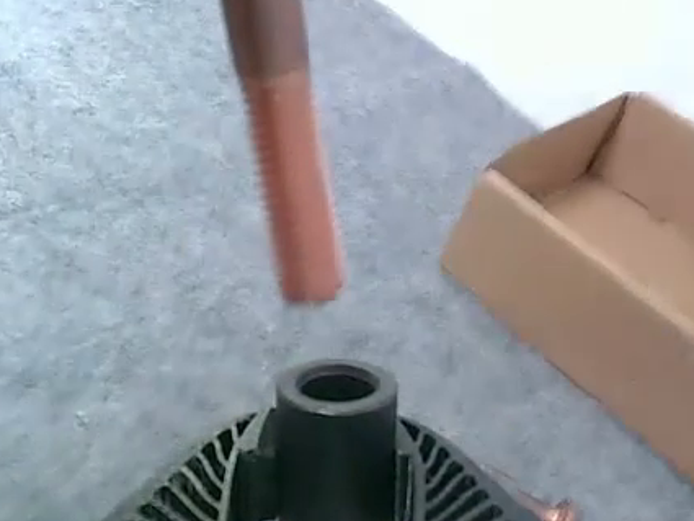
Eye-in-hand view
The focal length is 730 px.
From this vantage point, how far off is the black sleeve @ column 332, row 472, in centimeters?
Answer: About 11.4 centimeters from the camera.
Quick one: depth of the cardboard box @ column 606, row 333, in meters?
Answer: That's 0.342 meters.
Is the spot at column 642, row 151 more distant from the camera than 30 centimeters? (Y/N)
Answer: Y
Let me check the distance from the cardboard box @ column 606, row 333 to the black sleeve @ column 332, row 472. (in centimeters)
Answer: They're about 25.9 centimeters apart.
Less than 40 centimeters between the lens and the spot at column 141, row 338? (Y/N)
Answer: Y
